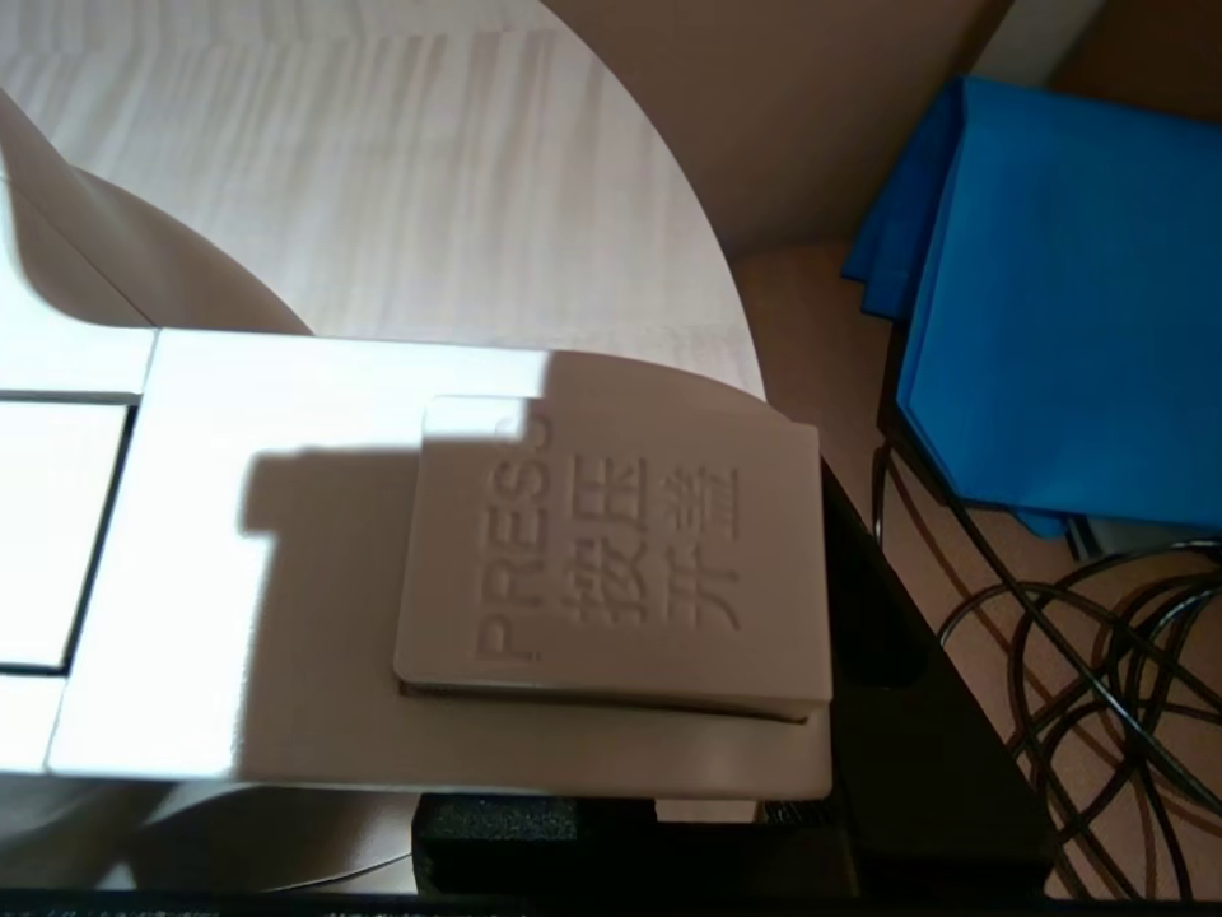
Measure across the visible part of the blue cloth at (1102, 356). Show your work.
Actual size ≈ 23.9 cm
Opposite edges: (1071, 512), (1151, 113)
Size in the image = sqrt((1151 - 1071)^2 + (512 - 113)^2) = 407 px
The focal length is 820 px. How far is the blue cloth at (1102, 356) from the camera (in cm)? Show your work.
Depth = focal length * actual size / size in the image = 820 * 23.9 / 407 = 48.2 cm
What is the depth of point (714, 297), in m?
0.258
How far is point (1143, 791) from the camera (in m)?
0.489
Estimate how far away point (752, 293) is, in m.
0.628
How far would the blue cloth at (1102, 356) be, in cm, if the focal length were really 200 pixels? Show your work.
Depth = focal length * actual size / size in the image = 200 * 23.9 / 407 = 11.7 cm
